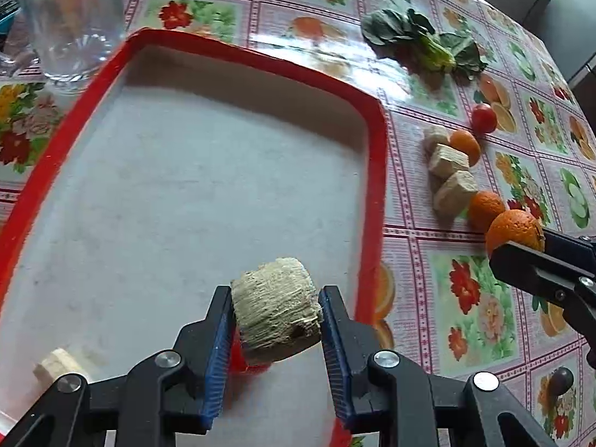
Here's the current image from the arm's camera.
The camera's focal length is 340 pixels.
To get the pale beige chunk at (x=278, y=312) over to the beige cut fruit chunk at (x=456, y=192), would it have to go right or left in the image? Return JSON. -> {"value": "right"}
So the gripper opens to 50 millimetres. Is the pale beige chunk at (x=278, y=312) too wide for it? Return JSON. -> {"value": false}
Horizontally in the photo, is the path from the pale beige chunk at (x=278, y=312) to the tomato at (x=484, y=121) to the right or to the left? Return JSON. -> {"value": "right"}
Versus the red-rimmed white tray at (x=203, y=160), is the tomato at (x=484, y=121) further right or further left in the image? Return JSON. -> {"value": "right"}
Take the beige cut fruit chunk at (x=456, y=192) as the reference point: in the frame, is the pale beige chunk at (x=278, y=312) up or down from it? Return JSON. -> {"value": "down"}
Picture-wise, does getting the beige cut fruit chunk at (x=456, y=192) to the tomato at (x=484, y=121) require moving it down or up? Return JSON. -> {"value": "up"}
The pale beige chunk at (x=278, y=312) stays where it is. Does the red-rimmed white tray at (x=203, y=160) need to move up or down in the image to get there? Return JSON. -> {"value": "down"}
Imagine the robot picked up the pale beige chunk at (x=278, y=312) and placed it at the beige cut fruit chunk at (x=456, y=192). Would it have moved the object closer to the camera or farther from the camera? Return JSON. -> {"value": "farther"}
